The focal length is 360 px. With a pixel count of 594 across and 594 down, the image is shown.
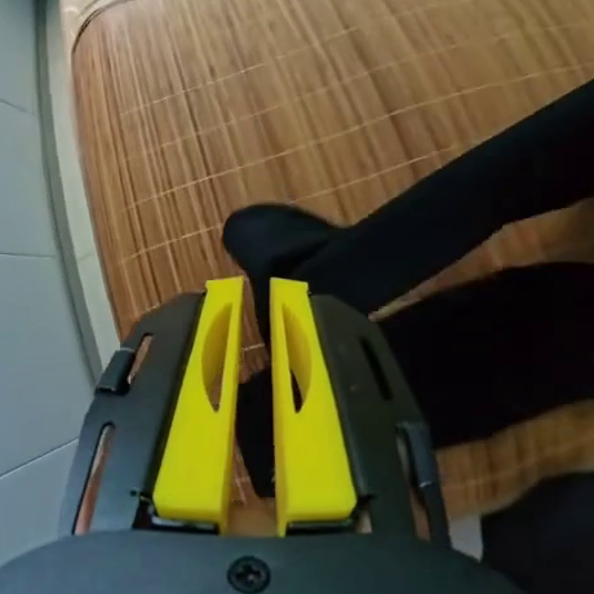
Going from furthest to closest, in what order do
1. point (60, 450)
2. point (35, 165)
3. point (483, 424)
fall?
point (35, 165)
point (60, 450)
point (483, 424)

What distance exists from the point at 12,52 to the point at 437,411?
177.0cm

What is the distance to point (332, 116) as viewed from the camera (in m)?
0.382

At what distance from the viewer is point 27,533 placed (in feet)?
2.128

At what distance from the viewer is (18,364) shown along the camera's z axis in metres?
0.813

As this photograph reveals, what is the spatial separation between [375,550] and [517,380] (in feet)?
1.202

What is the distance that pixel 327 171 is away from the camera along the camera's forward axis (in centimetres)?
38.5

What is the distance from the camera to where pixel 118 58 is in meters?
0.397

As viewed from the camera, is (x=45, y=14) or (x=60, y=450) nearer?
(x=60, y=450)

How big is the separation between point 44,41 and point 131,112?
146.1cm

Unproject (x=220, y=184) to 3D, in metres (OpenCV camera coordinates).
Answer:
(-0.085, -0.128, 0.391)

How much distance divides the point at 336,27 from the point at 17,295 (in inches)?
41.61

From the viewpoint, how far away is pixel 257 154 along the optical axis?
0.392 metres

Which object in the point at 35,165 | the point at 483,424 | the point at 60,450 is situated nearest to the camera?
the point at 483,424

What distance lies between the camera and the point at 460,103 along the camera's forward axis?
14.07 inches

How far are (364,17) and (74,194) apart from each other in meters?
1.161

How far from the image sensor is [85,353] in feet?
3.567

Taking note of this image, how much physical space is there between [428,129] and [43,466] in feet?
3.759

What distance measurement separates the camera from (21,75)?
3.261 feet

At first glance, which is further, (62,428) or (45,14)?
(45,14)

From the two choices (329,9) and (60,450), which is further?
(60,450)

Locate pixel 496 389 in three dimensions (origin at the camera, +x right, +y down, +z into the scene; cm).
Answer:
(21.0, 9.5, 34.6)

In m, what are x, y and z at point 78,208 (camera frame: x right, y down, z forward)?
(-0.770, -0.317, 1.113)
